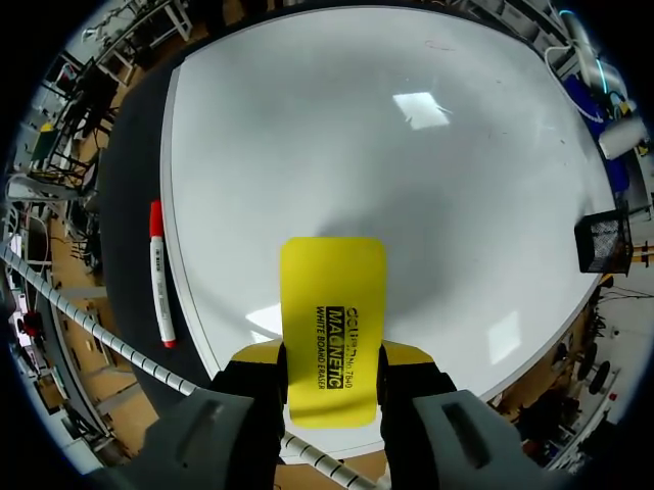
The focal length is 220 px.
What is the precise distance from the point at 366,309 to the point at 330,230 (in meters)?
0.082

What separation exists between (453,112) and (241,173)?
0.704 feet

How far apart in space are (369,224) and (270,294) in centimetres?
9.1

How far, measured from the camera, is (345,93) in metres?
0.166

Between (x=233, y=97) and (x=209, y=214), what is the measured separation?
13.3 centimetres

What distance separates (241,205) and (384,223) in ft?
0.373

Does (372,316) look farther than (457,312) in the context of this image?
No

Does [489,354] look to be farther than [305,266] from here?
Yes

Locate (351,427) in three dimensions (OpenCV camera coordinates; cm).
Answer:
(0.9, 9.1, 8.3)

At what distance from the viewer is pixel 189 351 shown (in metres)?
0.159

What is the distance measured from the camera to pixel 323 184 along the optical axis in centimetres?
16.0

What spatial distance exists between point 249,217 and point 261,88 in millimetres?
144

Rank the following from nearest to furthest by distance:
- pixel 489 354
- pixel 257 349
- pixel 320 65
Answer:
pixel 257 349 < pixel 489 354 < pixel 320 65

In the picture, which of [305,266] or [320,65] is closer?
[305,266]

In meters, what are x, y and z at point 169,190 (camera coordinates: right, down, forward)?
(-0.164, -0.060, 0.165)

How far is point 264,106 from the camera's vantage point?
0.167 metres

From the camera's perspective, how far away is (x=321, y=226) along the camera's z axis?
0.158m

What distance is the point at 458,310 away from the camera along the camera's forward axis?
0.152 metres

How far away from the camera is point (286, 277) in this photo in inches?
3.48

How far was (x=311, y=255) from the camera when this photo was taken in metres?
0.090

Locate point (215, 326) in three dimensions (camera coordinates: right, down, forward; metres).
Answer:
(-0.100, 0.065, 0.156)

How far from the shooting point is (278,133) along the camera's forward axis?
0.540 feet

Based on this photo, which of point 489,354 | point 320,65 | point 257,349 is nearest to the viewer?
point 257,349
